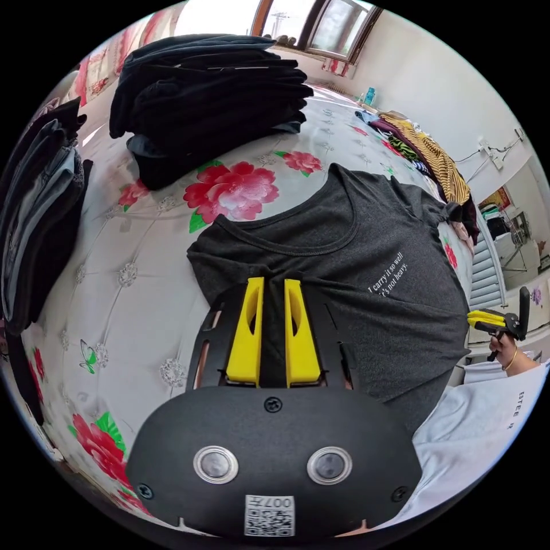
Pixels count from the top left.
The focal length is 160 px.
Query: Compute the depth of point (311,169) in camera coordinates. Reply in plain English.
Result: Looks like 11.1 in.
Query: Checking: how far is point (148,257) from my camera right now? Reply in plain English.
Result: Depth: 7.0 in.
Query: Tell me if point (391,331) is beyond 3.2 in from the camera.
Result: Yep
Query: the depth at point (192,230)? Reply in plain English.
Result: 7.9 in.
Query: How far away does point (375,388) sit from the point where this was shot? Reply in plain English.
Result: Looks like 6.4 in.
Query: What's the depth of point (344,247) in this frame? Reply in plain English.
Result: It's 8.9 in away.
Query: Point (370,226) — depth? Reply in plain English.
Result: Its depth is about 9.8 in.
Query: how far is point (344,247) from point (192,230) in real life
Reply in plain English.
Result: Just about 8.6 in.
